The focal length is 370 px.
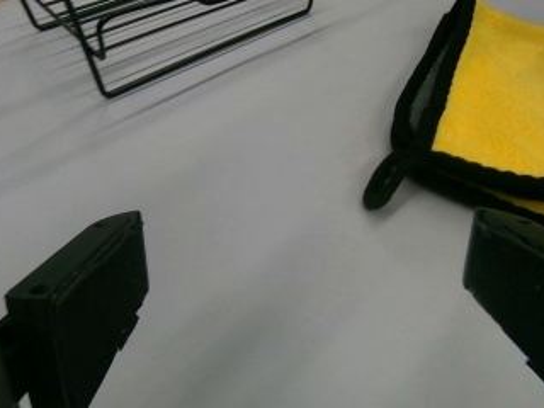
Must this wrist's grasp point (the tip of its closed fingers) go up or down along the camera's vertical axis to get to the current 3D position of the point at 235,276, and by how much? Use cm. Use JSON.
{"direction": "down", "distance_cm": 2.7}

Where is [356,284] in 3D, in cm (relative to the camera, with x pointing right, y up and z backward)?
(3.9, -3.8, -17.3)

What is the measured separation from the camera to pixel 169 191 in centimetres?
19.7

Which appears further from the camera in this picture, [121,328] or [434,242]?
[434,242]

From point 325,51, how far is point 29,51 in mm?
220

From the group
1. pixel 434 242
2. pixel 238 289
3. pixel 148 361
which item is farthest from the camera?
pixel 434 242

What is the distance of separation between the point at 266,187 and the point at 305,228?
0.033 m

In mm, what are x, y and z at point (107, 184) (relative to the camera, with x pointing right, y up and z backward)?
(-89, 11, -197)

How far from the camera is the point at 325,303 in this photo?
16.6 centimetres

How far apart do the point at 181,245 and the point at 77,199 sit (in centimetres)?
6.2

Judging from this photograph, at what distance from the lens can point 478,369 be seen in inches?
6.05

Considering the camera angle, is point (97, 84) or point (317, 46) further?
point (317, 46)

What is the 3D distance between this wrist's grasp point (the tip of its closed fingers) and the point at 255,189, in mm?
92

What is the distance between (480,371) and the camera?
0.153m

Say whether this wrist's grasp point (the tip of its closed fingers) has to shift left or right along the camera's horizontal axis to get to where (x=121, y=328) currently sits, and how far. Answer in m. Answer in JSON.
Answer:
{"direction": "left", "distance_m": 0.041}

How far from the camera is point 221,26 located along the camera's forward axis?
30.0 centimetres

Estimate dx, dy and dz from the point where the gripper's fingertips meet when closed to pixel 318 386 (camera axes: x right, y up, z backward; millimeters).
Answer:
(10, -66, -33)

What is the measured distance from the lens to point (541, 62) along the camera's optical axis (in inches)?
10.67

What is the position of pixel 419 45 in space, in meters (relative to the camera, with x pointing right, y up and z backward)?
(0.122, 0.132, -0.306)

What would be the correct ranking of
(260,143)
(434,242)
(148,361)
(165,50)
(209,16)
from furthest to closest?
1. (209,16)
2. (165,50)
3. (260,143)
4. (434,242)
5. (148,361)

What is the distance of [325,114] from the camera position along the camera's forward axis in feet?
0.802

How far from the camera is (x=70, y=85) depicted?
243 millimetres

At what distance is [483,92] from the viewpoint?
0.795 ft

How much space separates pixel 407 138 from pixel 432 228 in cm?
5.8

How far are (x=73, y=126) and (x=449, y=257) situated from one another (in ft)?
0.738

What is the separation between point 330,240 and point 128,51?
0.207 meters

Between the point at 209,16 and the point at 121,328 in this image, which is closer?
the point at 121,328
